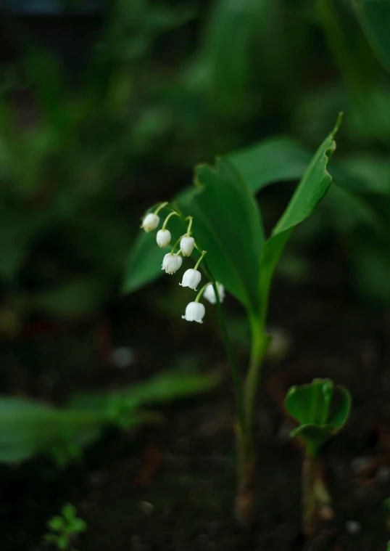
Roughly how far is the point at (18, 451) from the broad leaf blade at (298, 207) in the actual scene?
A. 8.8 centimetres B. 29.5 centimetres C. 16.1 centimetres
C. 16.1 centimetres
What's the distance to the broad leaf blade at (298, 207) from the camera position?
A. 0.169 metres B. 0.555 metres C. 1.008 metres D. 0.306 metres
D. 0.306 metres
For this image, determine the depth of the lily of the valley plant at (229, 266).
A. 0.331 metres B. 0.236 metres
A. 0.331 metres
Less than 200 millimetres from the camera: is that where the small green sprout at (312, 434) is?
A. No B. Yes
A. No
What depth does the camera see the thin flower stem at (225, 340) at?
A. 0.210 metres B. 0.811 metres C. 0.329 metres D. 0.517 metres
C. 0.329 metres
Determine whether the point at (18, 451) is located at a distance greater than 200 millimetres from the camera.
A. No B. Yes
B. Yes
